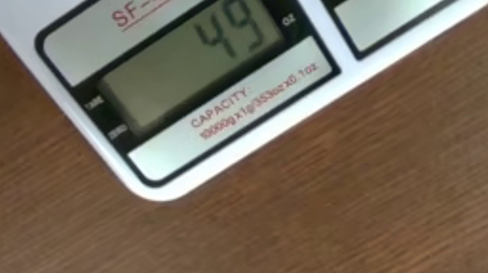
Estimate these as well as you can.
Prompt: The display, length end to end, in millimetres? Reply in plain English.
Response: That's around 50 mm.

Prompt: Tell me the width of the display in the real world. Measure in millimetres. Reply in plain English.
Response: Something like 19 mm.

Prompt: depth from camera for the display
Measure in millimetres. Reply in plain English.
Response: Maybe 175 mm.

